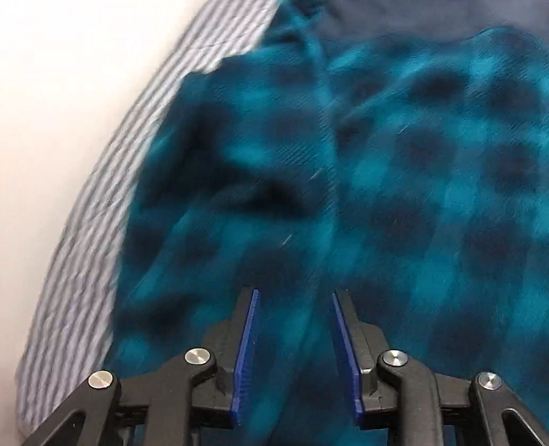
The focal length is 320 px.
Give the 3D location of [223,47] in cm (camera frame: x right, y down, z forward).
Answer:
(-7.2, -23.9, 39.1)

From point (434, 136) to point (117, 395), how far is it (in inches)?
8.73

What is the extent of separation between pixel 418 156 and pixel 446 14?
19.2 centimetres

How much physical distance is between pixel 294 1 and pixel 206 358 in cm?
41.8

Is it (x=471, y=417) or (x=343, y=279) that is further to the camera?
(x=343, y=279)

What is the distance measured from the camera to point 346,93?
0.245m

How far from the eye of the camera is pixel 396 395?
65 mm

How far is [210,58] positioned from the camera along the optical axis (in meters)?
0.395

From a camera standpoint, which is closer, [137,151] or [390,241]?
[390,241]

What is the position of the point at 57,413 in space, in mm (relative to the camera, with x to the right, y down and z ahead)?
(-54, 48, 56)

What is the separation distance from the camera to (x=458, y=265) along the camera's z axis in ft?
0.544

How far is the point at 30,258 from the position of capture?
40.4 centimetres

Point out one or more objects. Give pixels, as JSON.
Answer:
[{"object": "striped bed", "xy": [160, 110]}, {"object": "teal checked shirt", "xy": [468, 173]}]

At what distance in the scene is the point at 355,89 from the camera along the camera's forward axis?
0.242 meters

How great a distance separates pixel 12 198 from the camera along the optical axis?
0.362 m

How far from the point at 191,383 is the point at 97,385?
25 millimetres

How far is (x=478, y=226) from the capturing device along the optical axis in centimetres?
16.5

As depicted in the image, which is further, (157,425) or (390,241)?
(390,241)
